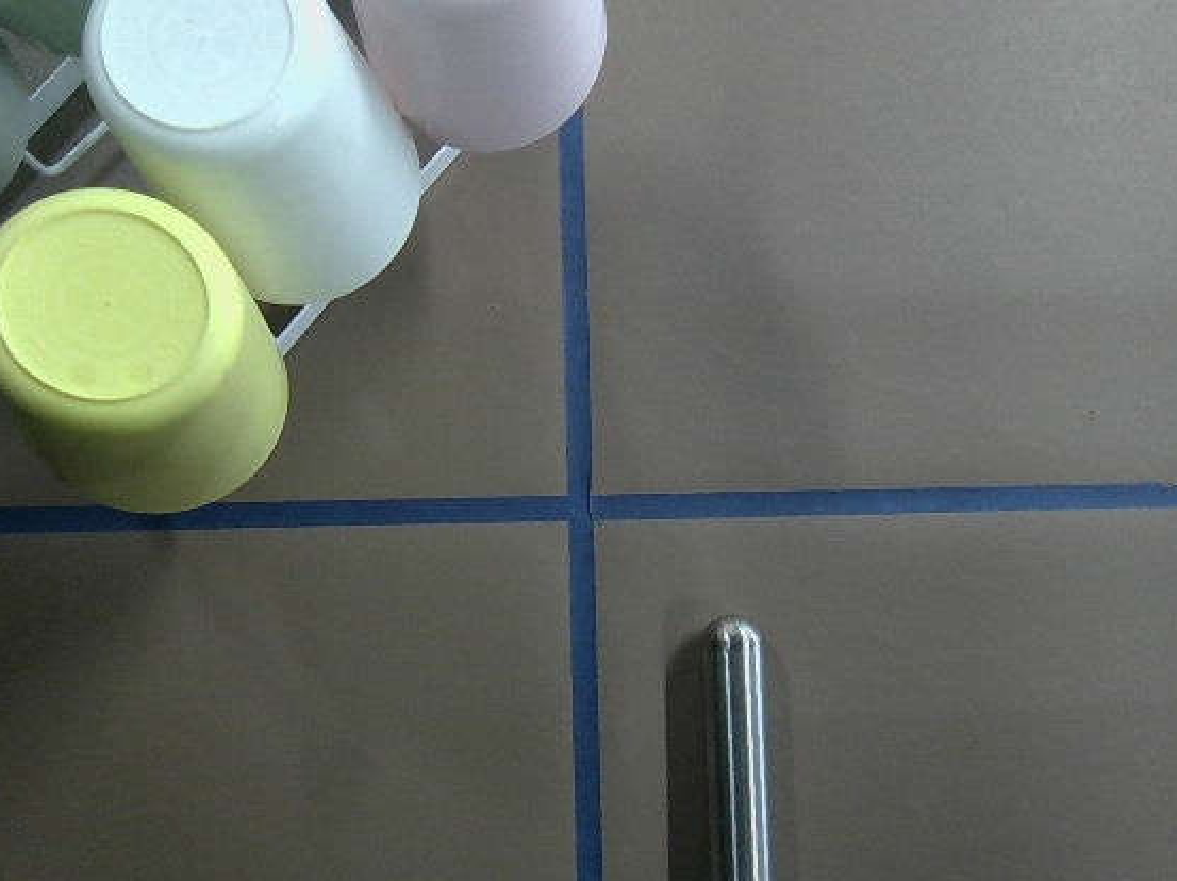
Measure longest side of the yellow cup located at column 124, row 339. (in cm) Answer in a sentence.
The true length of the yellow cup located at column 124, row 339, not its pixel size, is 9.1 cm.

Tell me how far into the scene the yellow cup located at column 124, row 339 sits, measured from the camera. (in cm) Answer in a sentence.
The estimated depth of the yellow cup located at column 124, row 339 from the camera is 22.0 cm.

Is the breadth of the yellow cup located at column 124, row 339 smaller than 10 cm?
yes

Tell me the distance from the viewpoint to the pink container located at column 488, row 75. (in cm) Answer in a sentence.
From the viewpoint of this photo, the pink container located at column 488, row 75 is 27.2 cm away.

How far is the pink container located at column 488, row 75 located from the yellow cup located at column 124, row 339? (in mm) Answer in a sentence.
The Euclidean distance from the pink container located at column 488, row 75 to the yellow cup located at column 124, row 339 measures 123 mm.

